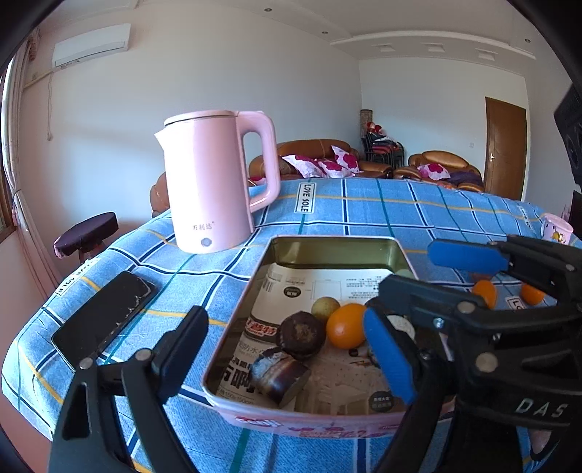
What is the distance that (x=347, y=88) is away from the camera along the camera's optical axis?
129.83 inches

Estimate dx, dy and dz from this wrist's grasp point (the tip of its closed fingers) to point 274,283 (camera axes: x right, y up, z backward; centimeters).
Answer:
(-1.1, -0.4, -11.9)

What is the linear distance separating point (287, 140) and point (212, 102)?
1195 mm

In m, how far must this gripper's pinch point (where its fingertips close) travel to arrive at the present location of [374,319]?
0.054

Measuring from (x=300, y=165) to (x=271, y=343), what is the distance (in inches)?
91.42

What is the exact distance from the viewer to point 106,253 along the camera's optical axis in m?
0.273

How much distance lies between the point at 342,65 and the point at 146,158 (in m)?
3.785

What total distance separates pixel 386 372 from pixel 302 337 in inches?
3.42

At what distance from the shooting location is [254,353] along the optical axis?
16.5 centimetres

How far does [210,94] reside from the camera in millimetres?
1877

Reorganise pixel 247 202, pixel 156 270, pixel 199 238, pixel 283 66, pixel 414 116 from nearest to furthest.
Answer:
pixel 156 270
pixel 199 238
pixel 247 202
pixel 283 66
pixel 414 116

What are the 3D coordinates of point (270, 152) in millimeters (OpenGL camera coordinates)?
(-22, 154, -333)

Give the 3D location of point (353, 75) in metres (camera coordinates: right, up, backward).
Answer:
(1.393, 3.487, -3.317)

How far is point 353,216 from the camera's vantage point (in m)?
0.389

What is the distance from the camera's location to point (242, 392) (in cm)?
13.2

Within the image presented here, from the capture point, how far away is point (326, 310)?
18.3 centimetres

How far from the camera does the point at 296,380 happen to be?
0.382 ft

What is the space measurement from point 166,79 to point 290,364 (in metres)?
2.509

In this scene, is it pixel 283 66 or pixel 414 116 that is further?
pixel 414 116

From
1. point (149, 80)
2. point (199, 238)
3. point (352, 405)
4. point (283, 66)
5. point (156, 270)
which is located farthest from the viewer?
point (283, 66)

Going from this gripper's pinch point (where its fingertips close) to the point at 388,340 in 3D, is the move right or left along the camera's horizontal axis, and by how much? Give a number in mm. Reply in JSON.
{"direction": "right", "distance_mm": 44}

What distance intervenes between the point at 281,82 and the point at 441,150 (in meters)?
2.989

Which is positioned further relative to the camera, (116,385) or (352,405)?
(352,405)

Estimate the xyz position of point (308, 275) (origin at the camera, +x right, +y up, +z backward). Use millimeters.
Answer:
(28, -32, -263)

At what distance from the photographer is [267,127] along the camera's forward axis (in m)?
0.312

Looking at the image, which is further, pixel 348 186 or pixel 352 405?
pixel 348 186

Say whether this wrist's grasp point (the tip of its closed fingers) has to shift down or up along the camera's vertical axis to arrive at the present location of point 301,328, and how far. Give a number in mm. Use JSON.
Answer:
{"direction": "down", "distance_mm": 25}
